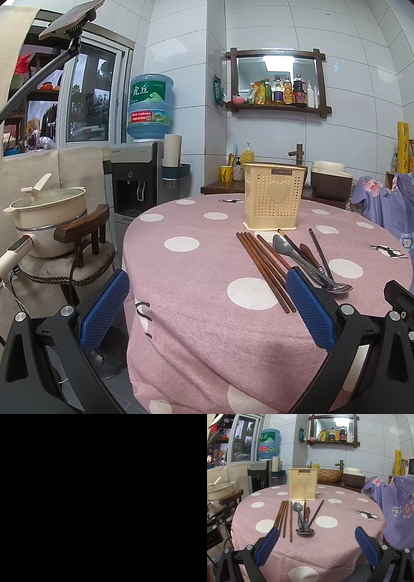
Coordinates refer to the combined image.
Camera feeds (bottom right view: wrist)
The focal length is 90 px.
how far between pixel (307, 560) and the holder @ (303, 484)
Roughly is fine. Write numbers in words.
thirteen inches

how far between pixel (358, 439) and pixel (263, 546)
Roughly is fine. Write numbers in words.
fifty-eight inches

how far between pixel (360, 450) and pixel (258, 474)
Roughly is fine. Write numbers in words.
fifty-three inches

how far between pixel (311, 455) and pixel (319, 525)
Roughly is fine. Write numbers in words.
fifty-two inches

